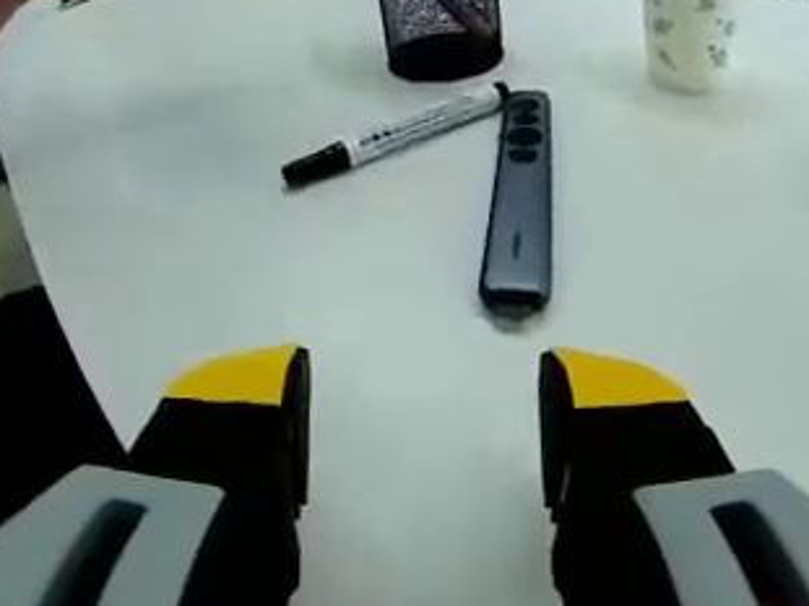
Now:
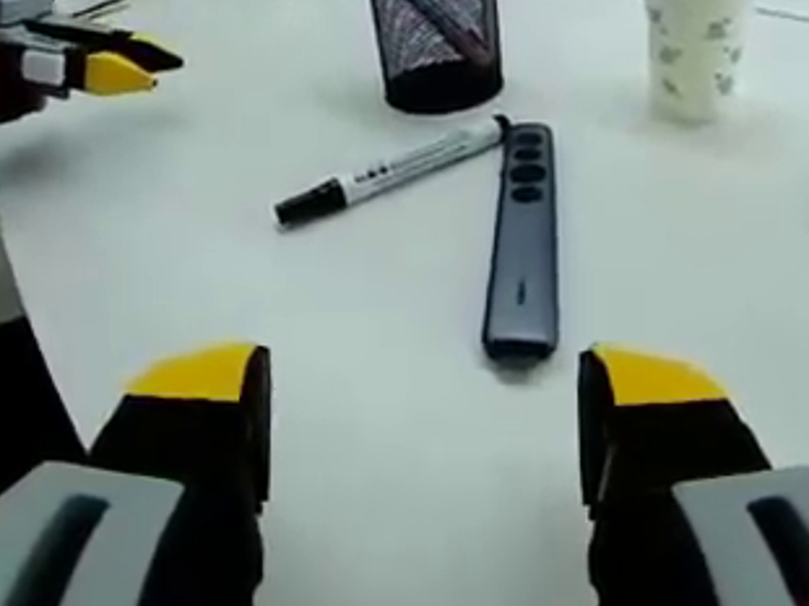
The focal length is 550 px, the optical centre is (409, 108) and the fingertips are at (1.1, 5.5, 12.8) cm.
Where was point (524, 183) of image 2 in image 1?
[521, 145]
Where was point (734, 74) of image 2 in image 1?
[728, 46]
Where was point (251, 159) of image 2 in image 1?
[257, 125]
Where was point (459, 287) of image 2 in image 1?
[457, 243]
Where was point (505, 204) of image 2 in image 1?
[503, 165]
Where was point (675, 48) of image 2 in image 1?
[667, 19]
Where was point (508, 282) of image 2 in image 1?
[504, 237]
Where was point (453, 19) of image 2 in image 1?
out of view
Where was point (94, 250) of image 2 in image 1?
[109, 213]
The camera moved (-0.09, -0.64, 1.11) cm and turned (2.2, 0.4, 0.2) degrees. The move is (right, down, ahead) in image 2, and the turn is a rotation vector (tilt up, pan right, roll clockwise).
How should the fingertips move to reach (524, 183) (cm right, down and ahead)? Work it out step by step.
Match in image 1: (521, 145)
Lens distortion: small
Without the rotation = (521, 145) rotated by (-2.2, -0.4, -0.2) degrees = (518, 166)
Disparity in y = 166 - 183 = -17 px
Pixels from centre = 166 - 108 = 58 px
Depth = (focal length · move down - pixels from centre · move ahead) / disparity = (550 · (-0.64) - 58 · 1.11) / (-17) = (-352 - 64.38) / (-17) = -416.38 / (-17) = 24.5 cm
Right of the camera = (x - centre x) · depth / focal length = (524 - 409) · 24.5 / 550 = 5.1 cm
Down from the camera = (y - centre y) · depth / focal length = (183 - 108) · 24.5 / 550 = 3.3 cm
Offset = (right, down, depth) - fingertips = (5.1, 3.3, 24.5) - (1.1, 5.5, 12.8) = (4.0, -2.2, 11.7) cm
Between the fingers? no
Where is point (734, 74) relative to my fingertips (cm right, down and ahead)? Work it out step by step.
Match in image 1: (728, 46)
Lens distortion: too large to triangulate
Estimated depth ≈ 27.0 cm
Right of the camera ≈ 18.3 cm
Down from the camera ≈ -2.0 cm
Offset = (right, down, depth) - fingertips = (18.3, -2.0, 27.0) - (1.1, 5.5, 12.8) = (17.2, -7.5, 14.2) cm
Between the fingers? no
